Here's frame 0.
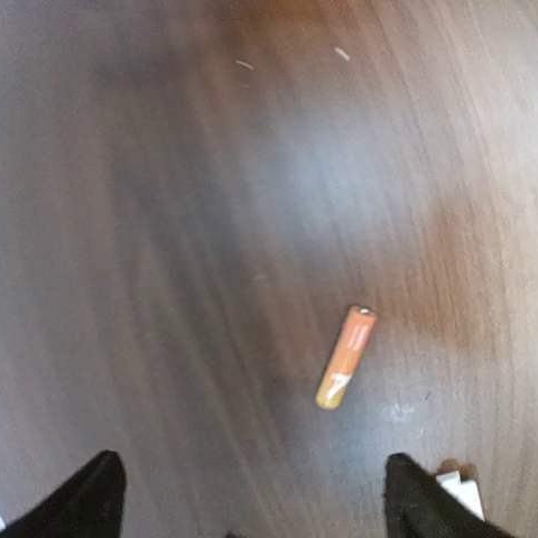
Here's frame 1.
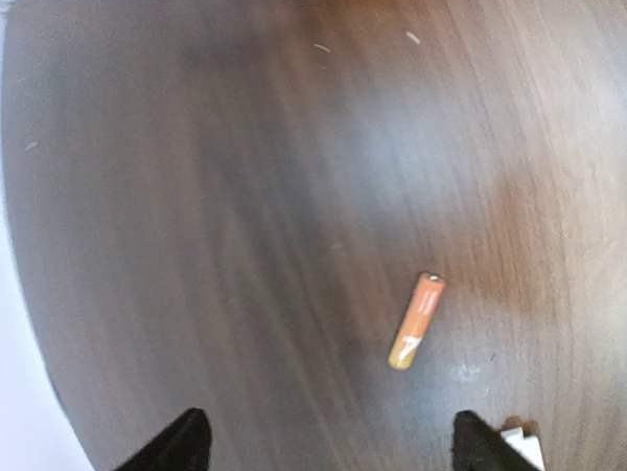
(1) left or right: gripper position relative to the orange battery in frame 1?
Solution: Left
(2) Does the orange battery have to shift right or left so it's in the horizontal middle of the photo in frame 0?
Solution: Left
